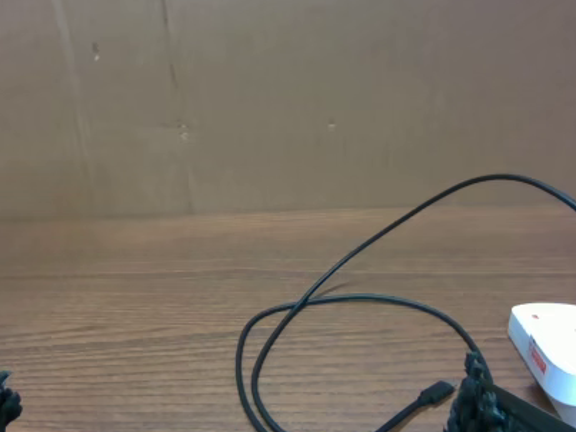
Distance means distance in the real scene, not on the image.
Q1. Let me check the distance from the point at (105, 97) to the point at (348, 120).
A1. 318 millimeters

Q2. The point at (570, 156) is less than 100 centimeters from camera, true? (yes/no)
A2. yes

